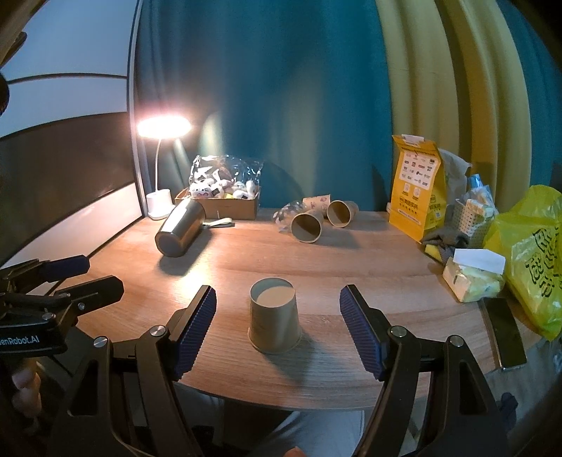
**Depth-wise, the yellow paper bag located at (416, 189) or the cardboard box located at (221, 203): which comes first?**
the yellow paper bag

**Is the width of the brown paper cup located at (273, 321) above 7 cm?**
nope

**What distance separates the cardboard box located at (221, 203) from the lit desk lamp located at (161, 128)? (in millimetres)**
296 mm

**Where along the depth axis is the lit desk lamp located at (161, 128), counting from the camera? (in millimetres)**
512 mm

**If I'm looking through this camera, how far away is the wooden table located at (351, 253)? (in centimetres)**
45 cm

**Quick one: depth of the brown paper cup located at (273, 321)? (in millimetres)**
225 mm

